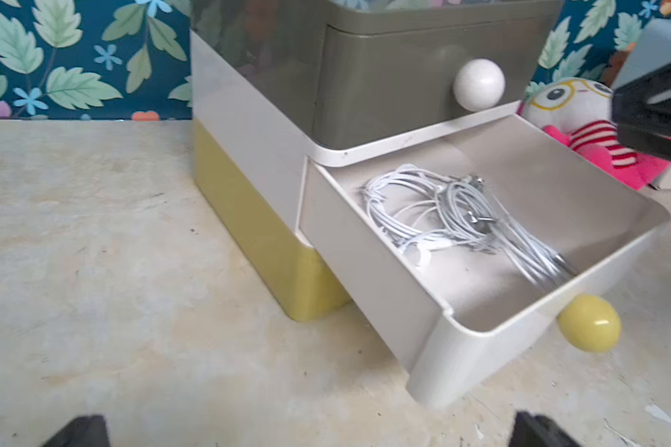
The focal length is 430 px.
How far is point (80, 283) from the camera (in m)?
0.329
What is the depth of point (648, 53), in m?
0.533
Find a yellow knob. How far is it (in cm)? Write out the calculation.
Location: (589, 324)
Edges: (572, 344), (611, 305)
Span in pixels = √((611 − 572)² + (344 − 305)²) = 55 px
Physical span ≈ 2.7 cm
Distance = focal length × physical span / span in pixels = 430 × 2.7 / 55 = 21.1 cm
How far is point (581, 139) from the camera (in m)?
0.511
